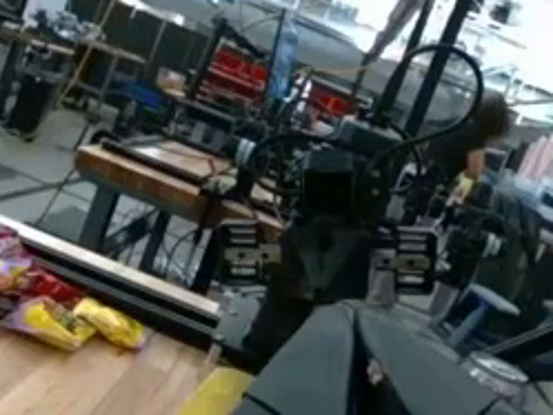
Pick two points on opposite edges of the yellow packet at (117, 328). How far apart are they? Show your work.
Real size ≈ 7.3 cm
Opposite edges: (75, 307), (143, 341)
Size in the image = √((143 - 75)² + (341 - 307)²) = 76 px
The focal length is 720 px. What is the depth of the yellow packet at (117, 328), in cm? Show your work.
Depth = focal length · real size / size in the image = 720 · 7.3 / 76 = 69.2 cm
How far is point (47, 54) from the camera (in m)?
5.627
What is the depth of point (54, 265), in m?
0.821
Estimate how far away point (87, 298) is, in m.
0.748
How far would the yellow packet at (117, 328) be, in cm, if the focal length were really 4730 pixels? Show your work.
Depth = focal length · real size / size in the image = 4730 · 7.3 / 76 = 454.3 cm
